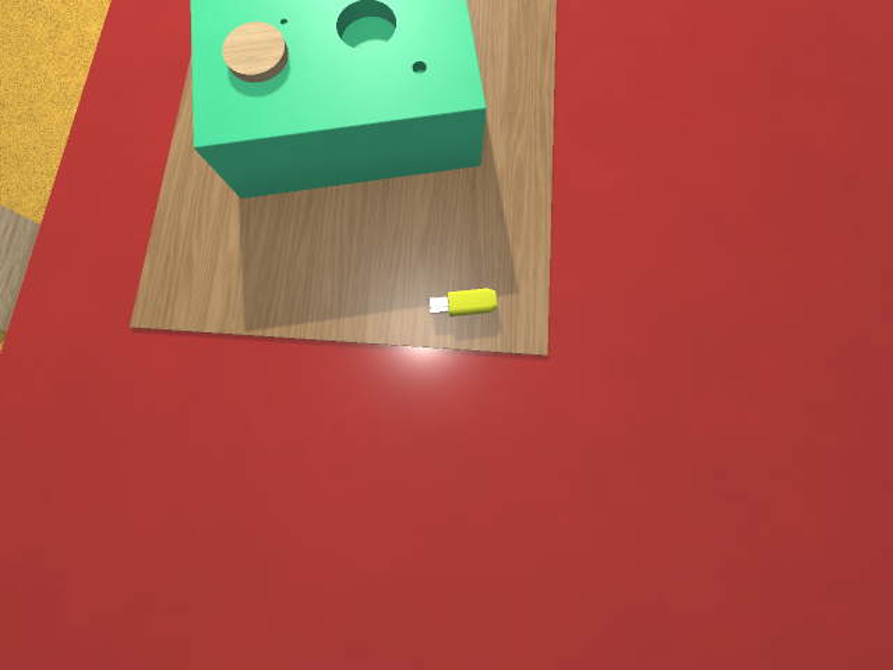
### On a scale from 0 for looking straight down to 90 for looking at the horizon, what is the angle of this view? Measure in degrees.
12°

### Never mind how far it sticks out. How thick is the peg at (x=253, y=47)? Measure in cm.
5 centimeters

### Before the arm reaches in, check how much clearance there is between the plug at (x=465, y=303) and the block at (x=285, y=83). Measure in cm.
11 centimeters

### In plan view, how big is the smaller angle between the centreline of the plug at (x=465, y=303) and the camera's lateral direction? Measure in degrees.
6°

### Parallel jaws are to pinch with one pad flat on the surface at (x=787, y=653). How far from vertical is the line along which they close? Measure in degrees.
0°

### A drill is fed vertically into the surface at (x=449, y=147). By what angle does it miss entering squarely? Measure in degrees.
90°

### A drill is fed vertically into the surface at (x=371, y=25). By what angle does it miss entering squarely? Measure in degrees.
0°

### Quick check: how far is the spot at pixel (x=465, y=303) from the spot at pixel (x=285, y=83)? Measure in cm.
21 centimeters

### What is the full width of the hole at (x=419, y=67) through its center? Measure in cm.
1 centimeter

